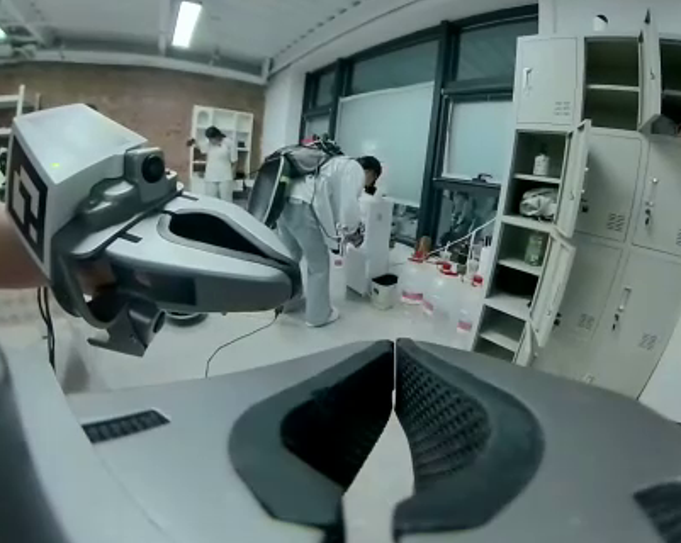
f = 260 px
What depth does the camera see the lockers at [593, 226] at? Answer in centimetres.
76.1
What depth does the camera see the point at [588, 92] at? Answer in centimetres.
63.5
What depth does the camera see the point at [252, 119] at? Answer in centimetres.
418.6
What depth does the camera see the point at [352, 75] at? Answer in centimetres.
293.1
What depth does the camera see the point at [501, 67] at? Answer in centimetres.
146.0
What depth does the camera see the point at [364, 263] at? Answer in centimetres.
226.7
